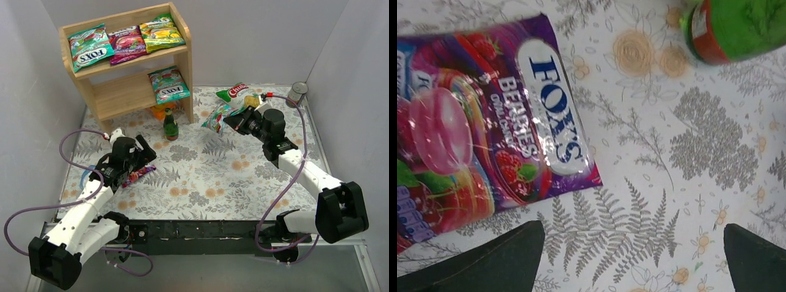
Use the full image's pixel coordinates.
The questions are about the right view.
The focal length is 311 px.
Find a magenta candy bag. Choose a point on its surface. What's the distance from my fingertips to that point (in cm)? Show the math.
Where the fingertips would meet: at (632, 229), depth ≈ 14.9 cm
Magenta candy bag: at (476, 134), depth ≈ 19.6 cm
Ahead = object depth - fingertip depth = 19.6 - 14.9 = 4.7 cm
Right of the fingertips ≈ -10.0 cm
Down from the fingertips ≈ -5.5 cm
Total distance = √(ahead² + right² + down²) = √(4.7² + (-10.0)² + (-5.5)²) = 12.3 cm
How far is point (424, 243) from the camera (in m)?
0.218
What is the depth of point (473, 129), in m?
0.195
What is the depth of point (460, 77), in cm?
18.9
